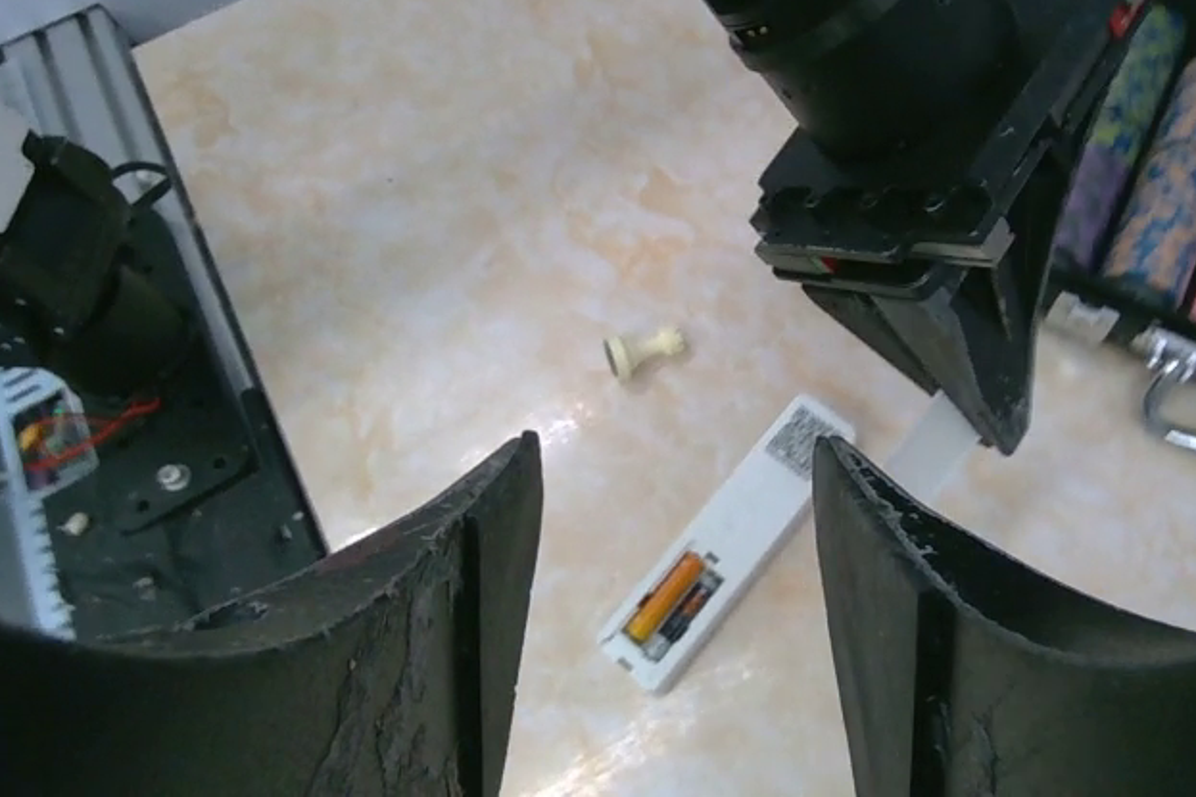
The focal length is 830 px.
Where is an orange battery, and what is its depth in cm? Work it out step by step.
Position in the image: (684, 575)
Edge pixels: (629, 638), (698, 557)
Span in pixels = sqrt((698 - 629)^2 + (638 - 557)^2) = 106 px
True span ≈ 4.5 cm
Distance from the camera = focal length * true span / span in pixels = 830 * 4.5 / 106 = 35.2 cm
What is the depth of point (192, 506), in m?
0.411
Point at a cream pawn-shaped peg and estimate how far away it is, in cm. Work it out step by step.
Position in the image: (628, 350)
Edge pixels: (610, 364), (676, 328)
Span in pixels = sqrt((676 - 610)^2 + (364 - 328)^2) = 75 px
True span ≈ 3.9 cm
Distance from the camera = focal length * true span / span in pixels = 830 * 3.9 / 75 = 43.2 cm
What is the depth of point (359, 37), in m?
0.563
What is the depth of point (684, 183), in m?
0.485
